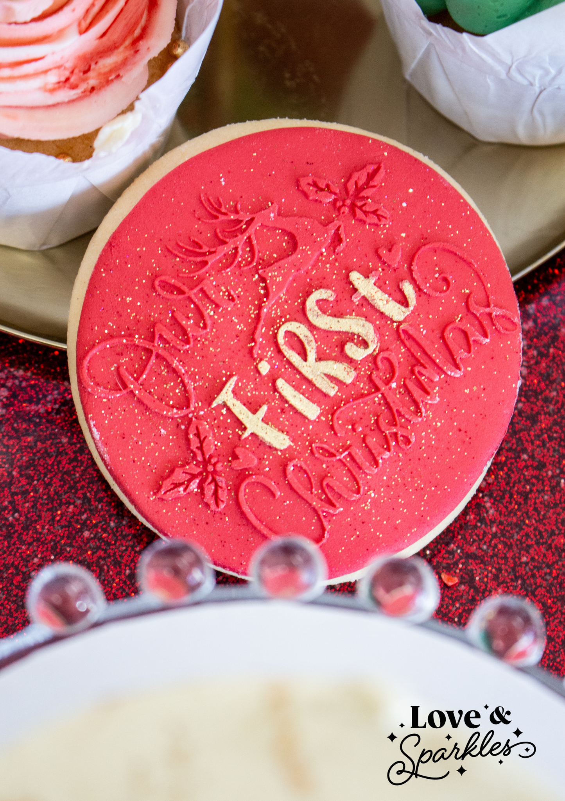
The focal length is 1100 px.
[request] If I drew a straight line from the clear glass bead located at [401, 588] to the round sugar cookie located at [293, 344], how long would it be?
[reply] 6.9 cm.
[request] Would the round sugar cookie located at [293, 344] make it through a 5 cm-wide passage? Write 1 for yes and 0 for no.
[reply] 0
